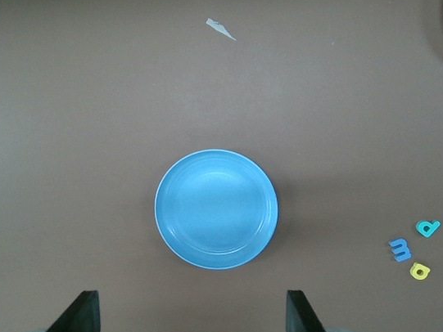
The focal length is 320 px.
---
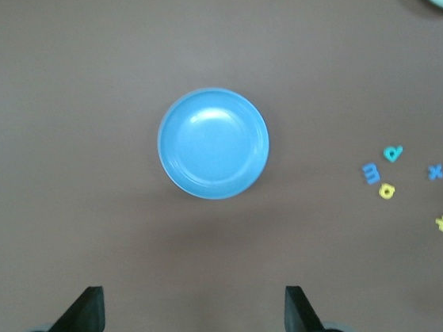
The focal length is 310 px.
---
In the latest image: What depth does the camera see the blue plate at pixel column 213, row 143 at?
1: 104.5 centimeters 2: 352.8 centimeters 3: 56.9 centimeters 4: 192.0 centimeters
3
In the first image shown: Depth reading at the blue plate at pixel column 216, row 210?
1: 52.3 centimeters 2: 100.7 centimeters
1
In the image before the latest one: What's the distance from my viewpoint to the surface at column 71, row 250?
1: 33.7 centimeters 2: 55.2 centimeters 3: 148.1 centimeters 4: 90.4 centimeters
2
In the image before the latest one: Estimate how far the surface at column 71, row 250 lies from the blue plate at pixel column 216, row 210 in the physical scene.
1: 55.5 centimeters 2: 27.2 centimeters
2
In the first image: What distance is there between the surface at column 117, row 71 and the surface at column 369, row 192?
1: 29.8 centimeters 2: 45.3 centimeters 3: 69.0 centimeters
2
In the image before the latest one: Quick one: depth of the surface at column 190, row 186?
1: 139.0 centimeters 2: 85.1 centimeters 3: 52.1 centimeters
3
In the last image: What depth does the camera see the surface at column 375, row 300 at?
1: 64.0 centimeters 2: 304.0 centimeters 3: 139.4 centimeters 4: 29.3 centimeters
1
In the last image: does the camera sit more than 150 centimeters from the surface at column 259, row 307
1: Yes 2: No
2
